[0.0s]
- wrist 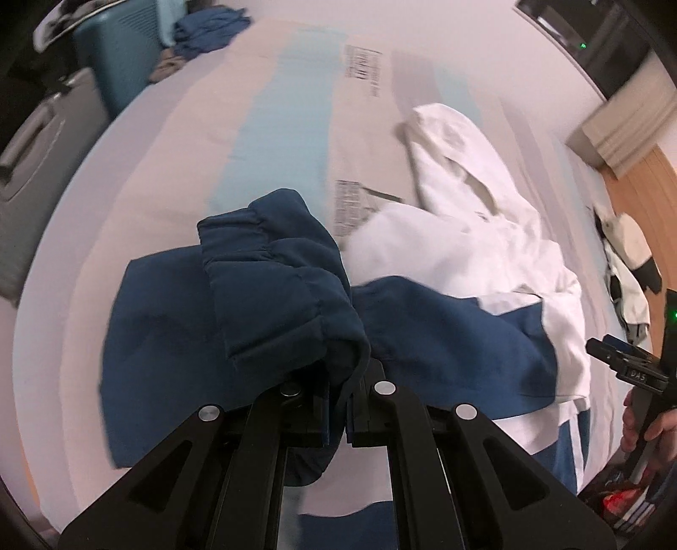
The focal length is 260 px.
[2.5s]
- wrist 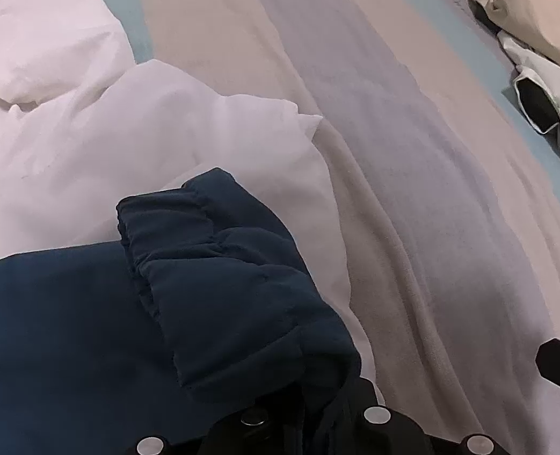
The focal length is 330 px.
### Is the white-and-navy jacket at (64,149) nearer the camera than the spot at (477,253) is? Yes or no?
Yes.

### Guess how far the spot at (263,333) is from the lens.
About 3.1 inches.

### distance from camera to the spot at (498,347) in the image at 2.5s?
About 8.7 inches.

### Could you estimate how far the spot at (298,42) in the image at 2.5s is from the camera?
About 12.9 inches.

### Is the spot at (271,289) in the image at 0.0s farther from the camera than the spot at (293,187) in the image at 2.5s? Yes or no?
No.

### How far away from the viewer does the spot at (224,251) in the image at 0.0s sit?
About 4.0 inches.

